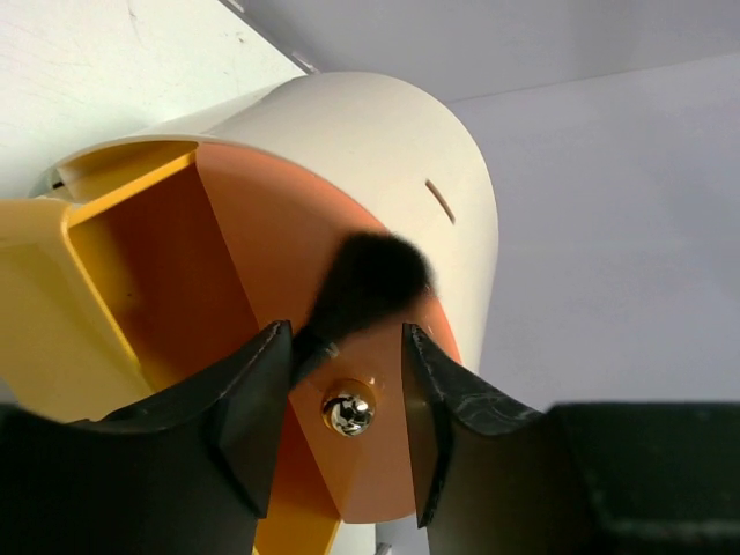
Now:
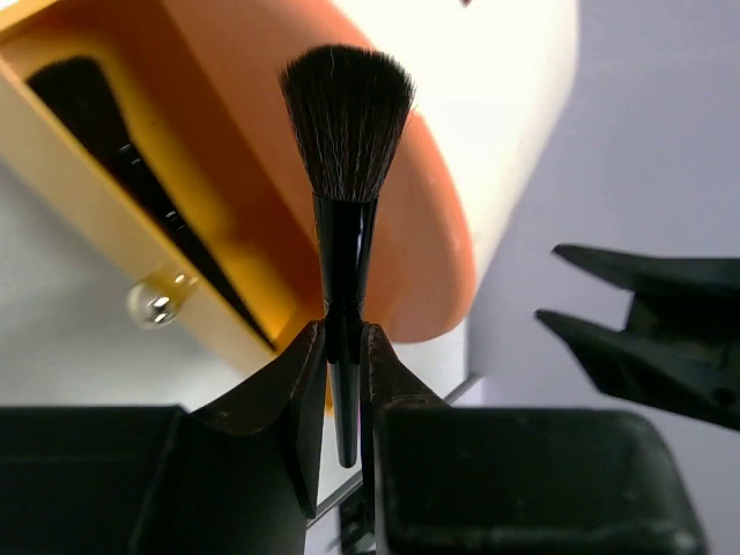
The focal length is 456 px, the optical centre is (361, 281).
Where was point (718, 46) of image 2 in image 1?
[559, 241]
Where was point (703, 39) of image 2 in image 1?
[548, 235]
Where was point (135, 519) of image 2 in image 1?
on the gripper
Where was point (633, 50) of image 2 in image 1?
[500, 237]
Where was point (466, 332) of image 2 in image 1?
hidden
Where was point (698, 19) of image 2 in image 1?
[542, 221]
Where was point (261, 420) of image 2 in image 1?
on the gripper
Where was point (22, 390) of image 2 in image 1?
out of view
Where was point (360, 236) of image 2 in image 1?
moved
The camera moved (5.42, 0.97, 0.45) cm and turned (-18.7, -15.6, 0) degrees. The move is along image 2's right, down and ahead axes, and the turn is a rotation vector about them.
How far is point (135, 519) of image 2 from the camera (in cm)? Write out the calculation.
Match in image 1: it moves with the camera, so can't triangulate
Depth ≈ 3.4 cm
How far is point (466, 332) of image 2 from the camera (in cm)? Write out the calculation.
Match in image 1: hidden, so can't triangulate
Depth ≈ 78.7 cm
